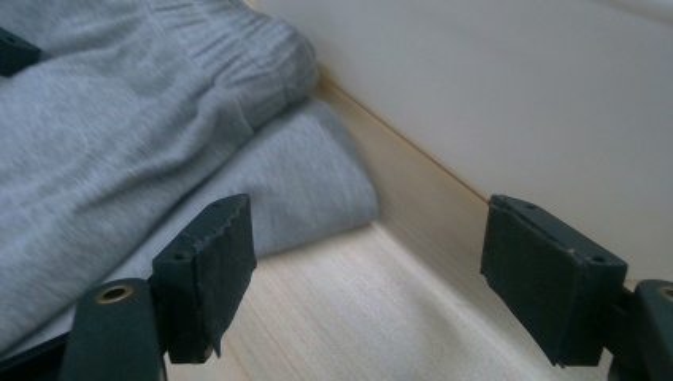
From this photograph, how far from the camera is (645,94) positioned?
5.46 inches

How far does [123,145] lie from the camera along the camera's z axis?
0.143m

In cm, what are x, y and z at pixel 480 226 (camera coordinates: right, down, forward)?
(6.0, 1.4, 14.2)

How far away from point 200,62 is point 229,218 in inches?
4.74

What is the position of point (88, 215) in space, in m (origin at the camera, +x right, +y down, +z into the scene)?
(-0.084, 0.008, 0.116)

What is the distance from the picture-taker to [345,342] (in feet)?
0.379

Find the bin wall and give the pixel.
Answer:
[508,88]

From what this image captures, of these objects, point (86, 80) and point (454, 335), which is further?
point (86, 80)

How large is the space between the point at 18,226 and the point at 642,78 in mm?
242

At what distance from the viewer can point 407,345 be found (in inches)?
4.54

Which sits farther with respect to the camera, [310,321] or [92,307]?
[310,321]

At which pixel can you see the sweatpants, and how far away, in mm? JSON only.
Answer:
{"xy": [119, 119], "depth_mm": 159}

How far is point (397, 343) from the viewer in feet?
0.379

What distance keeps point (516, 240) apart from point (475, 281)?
5.0 cm

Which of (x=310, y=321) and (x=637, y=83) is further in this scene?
(x=637, y=83)

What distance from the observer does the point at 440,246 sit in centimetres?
13.6

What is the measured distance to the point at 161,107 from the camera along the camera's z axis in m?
0.160

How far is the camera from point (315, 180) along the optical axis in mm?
133

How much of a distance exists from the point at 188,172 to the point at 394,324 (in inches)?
3.88
